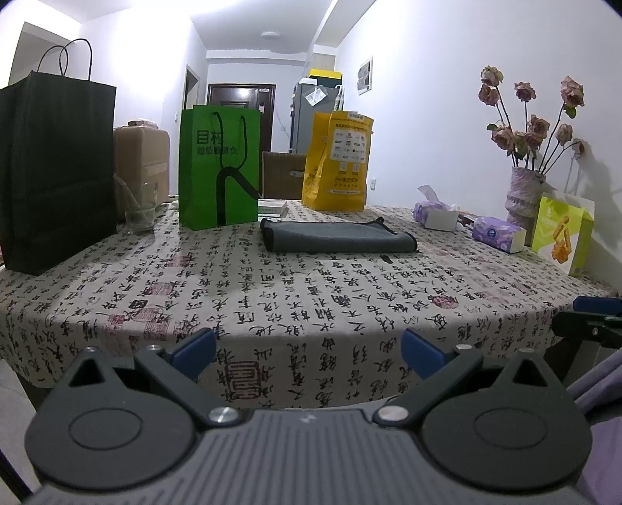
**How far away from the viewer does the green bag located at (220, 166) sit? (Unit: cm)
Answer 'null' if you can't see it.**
57.2 centimeters

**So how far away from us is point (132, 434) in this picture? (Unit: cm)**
4.4 centimeters

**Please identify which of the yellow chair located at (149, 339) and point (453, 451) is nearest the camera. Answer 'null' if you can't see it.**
null

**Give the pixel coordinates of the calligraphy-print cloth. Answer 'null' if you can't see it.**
(311, 295)

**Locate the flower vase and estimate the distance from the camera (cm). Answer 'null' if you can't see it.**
(525, 193), 67.7 centimeters

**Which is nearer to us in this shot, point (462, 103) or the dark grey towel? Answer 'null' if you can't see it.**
the dark grey towel

